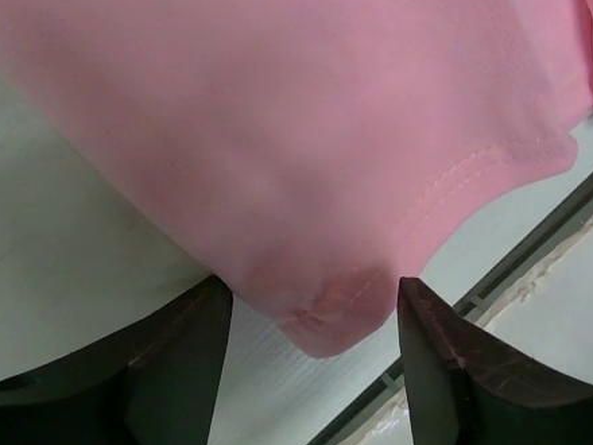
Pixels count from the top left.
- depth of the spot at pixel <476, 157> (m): 0.16
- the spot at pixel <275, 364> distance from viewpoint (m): 0.18
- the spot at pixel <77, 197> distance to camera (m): 0.12
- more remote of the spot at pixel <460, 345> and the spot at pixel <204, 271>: spot at pixel <204, 271>
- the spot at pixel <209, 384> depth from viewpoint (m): 0.13
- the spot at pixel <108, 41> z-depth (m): 0.10
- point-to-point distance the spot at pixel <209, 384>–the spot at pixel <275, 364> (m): 0.05
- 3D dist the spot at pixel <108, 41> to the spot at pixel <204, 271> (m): 0.06
